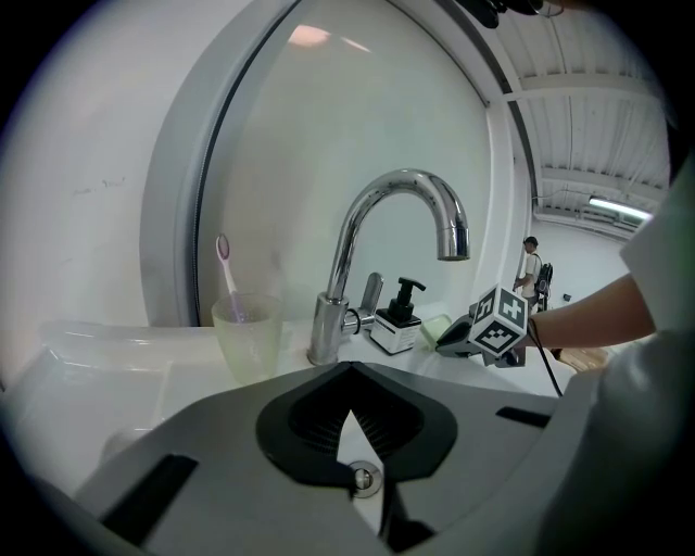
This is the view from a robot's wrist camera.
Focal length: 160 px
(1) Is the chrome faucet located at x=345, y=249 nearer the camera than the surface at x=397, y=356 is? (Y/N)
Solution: Y.
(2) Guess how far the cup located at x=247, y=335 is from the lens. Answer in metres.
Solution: 0.150
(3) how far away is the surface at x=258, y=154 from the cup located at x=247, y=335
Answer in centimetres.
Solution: 37.6
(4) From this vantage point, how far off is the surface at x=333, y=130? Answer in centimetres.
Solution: 35.3
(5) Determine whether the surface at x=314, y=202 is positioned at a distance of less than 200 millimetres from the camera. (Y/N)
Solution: N.
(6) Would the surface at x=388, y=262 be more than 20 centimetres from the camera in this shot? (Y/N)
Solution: Y.
